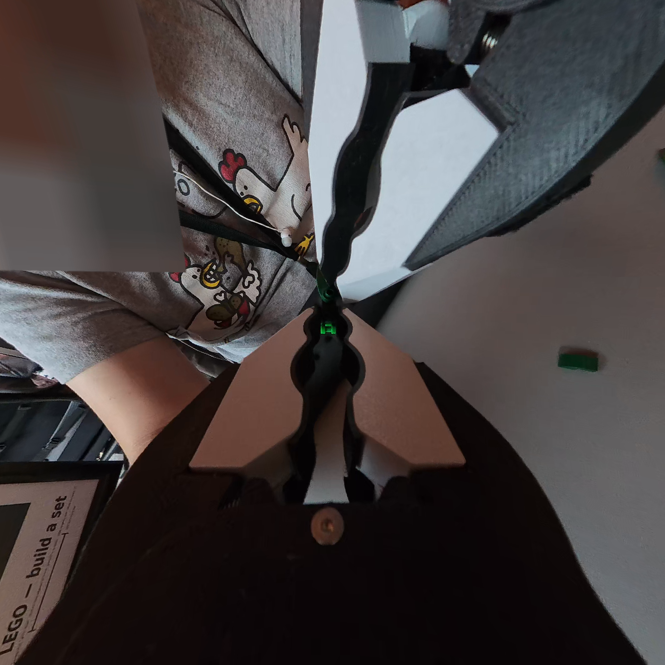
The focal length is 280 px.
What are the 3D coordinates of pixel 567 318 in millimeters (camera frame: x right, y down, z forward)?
(149, -9, 177)

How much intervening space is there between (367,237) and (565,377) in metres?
0.157

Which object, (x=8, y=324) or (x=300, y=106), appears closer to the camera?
(x=8, y=324)

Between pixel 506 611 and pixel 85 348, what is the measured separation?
0.325 meters

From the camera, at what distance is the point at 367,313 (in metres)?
0.259

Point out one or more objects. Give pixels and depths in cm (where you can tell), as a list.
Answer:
- single dark green brick [578,361]: 16.1 cm
- pale grey worktop [539,468]
- framed card [43,557]: 35.7 cm

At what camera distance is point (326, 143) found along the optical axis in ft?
0.306

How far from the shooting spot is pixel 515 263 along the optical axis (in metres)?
0.210

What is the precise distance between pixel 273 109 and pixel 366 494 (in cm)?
37.7

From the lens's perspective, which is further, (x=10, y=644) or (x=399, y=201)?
(x=10, y=644)

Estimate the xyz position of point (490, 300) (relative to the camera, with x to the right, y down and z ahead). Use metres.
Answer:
(0.120, -0.025, 0.212)

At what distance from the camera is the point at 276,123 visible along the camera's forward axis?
29.9 centimetres

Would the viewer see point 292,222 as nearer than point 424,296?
No

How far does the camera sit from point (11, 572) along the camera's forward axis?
0.335 m

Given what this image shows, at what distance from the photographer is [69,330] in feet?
0.815

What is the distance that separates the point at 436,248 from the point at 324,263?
0.201ft

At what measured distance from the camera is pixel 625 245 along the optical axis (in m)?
0.173

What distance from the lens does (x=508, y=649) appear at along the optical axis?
38mm
